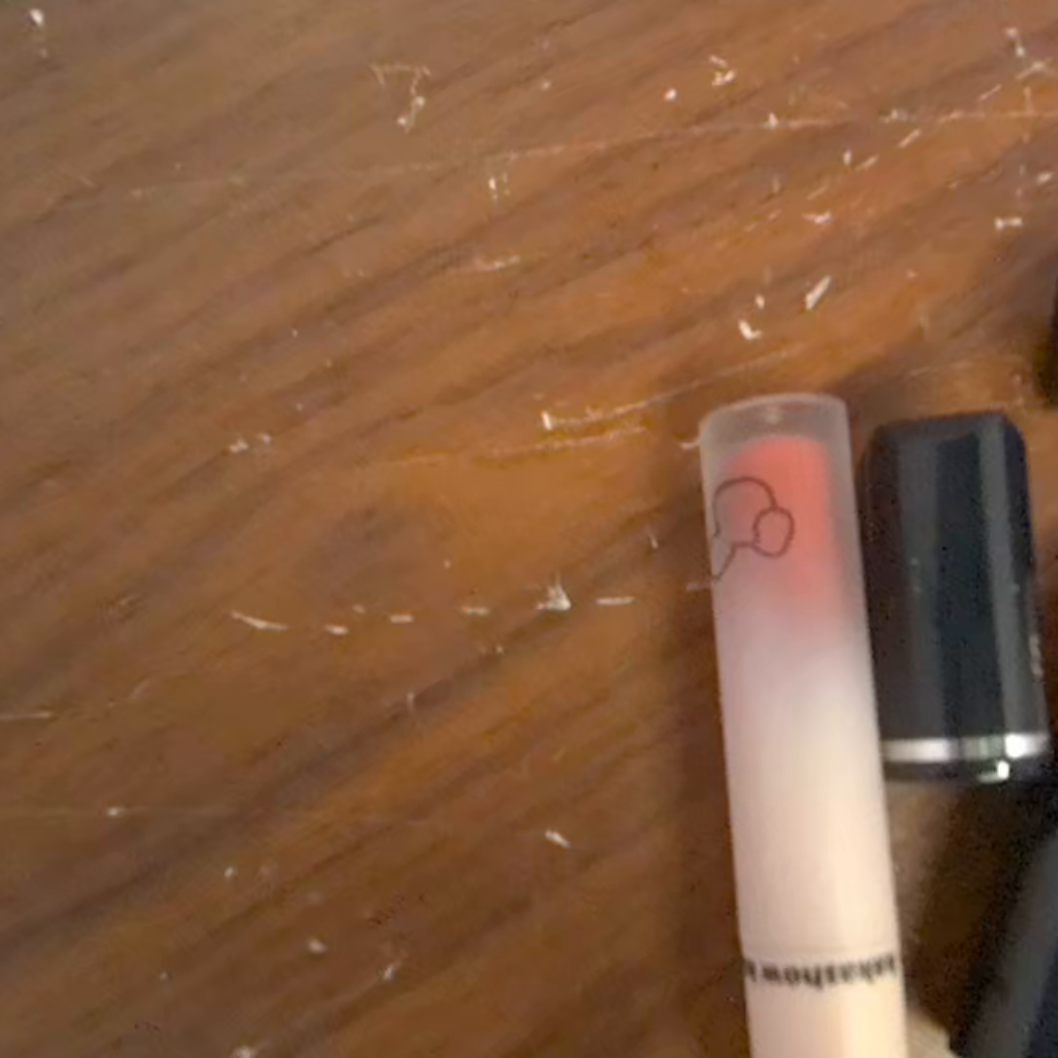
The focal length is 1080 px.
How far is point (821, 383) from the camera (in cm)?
14.8
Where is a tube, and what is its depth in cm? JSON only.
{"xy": [800, 722], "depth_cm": 12.9}
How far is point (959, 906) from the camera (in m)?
0.15
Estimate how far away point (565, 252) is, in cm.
14.6
